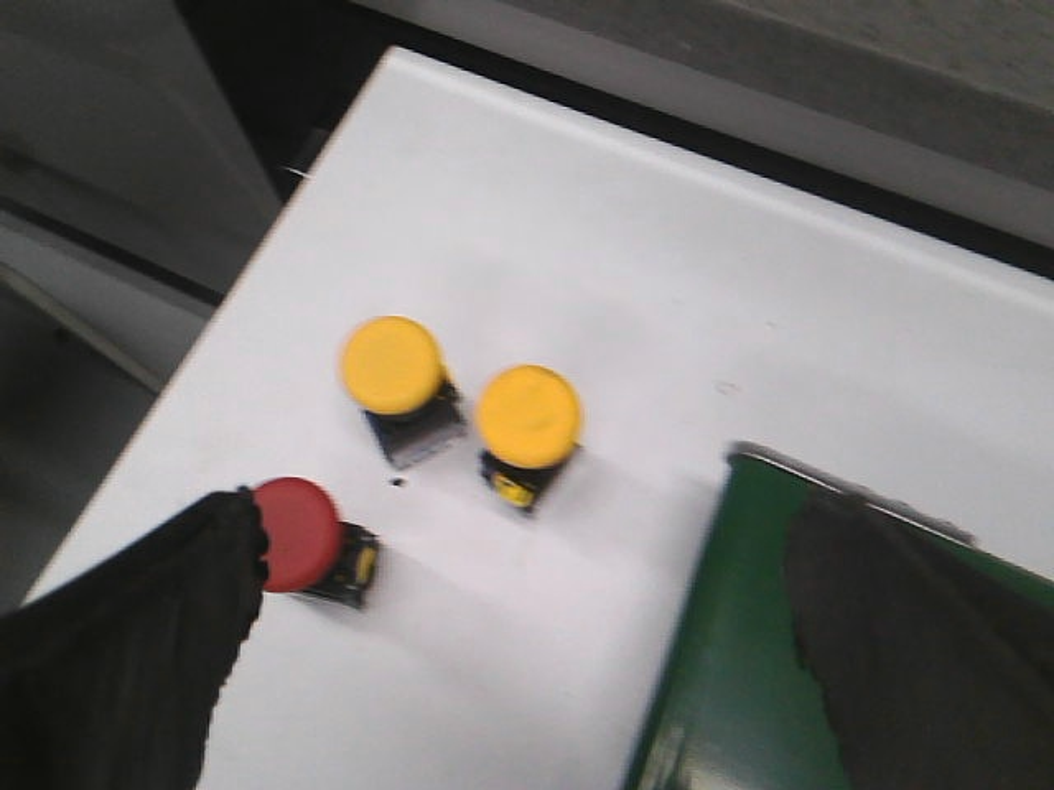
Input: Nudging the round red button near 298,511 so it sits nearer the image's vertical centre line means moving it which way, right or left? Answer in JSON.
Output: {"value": "right"}
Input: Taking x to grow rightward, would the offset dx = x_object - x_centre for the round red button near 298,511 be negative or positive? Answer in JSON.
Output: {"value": "negative"}
